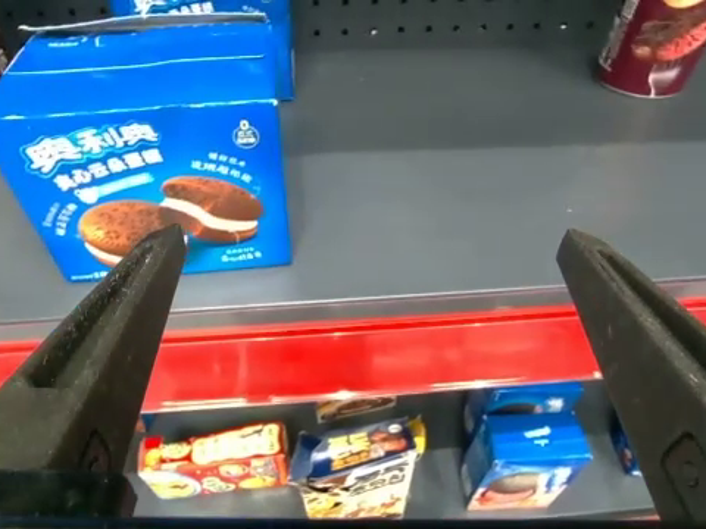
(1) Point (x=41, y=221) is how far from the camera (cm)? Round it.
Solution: Roughly 20 cm from the viewpoint.
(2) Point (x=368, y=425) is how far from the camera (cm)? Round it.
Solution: Roughly 44 cm from the viewpoint.
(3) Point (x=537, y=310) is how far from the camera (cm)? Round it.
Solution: Roughly 24 cm from the viewpoint.
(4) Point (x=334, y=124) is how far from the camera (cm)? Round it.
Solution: Roughly 33 cm from the viewpoint.
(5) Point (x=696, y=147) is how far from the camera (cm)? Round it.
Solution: Roughly 32 cm from the viewpoint.
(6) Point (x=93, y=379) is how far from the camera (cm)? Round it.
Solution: Roughly 7 cm from the viewpoint.
